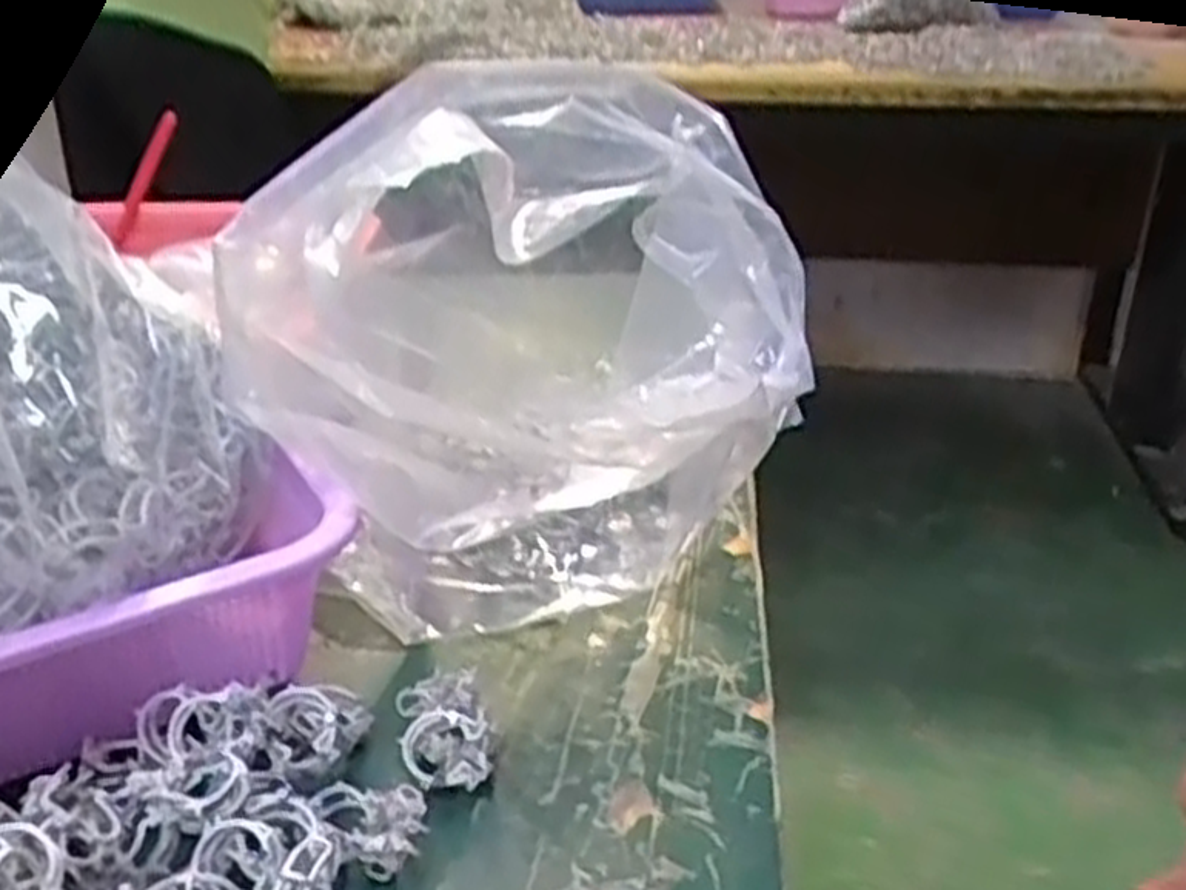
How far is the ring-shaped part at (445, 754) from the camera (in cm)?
40.1
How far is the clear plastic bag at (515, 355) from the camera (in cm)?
46.3
